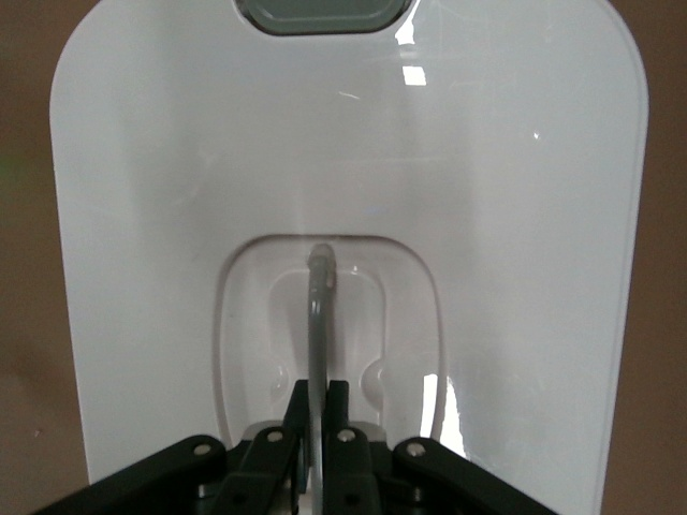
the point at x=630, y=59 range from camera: 14.0 cm
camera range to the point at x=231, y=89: 15.5 cm
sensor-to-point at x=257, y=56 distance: 15.0 cm
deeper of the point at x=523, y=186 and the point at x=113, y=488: the point at x=523, y=186
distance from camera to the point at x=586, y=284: 15.5 cm
